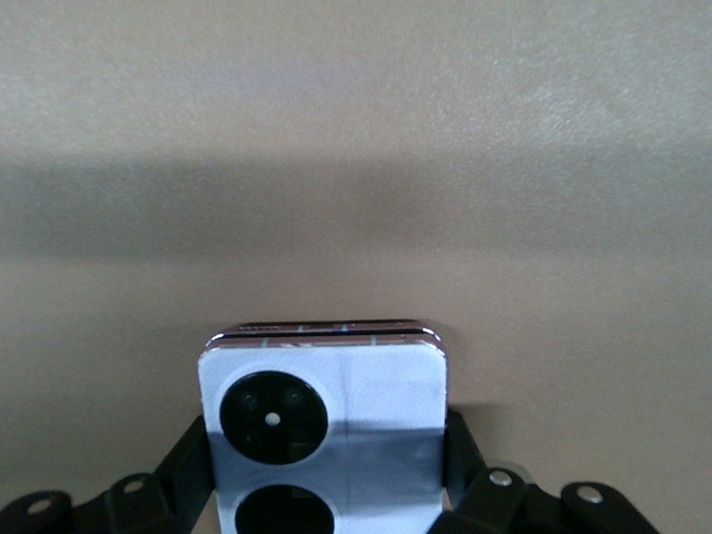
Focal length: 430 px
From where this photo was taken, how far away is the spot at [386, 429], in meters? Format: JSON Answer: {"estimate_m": 0.127}
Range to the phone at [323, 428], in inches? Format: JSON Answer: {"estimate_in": 4.9}
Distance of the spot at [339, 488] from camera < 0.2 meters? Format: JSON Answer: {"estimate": true}
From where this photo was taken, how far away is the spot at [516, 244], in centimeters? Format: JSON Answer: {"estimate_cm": 12.9}
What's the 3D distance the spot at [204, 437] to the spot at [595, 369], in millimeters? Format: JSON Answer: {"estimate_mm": 127}
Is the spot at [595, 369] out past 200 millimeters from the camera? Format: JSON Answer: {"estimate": false}
